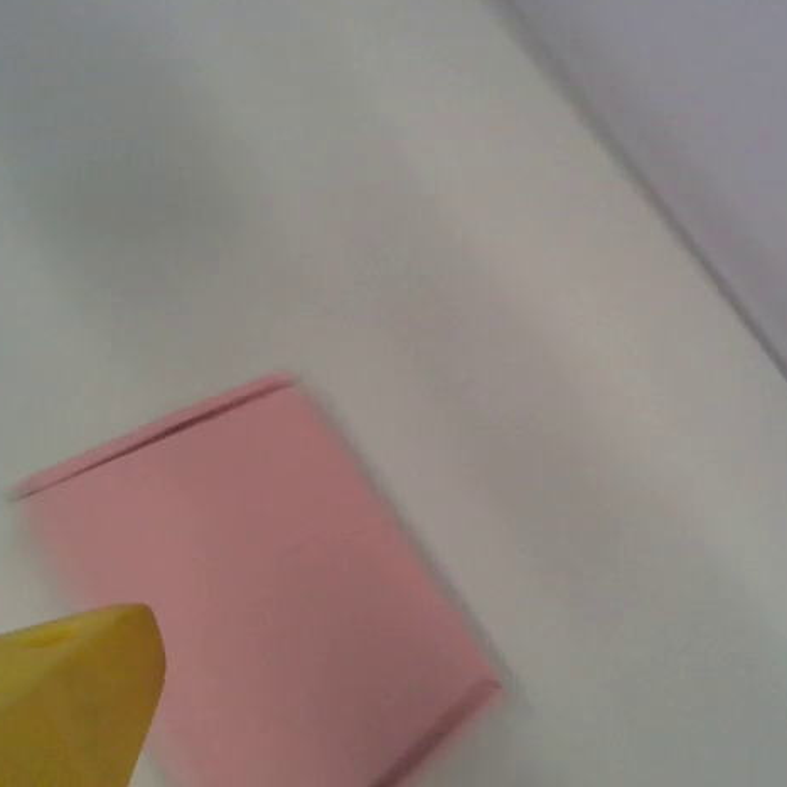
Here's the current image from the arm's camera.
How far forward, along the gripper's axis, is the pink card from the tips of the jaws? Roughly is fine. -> About 0.12 metres along the axis.
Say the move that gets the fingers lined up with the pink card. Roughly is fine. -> Adjust 0.07 metres to the left and 0.14 metres down.
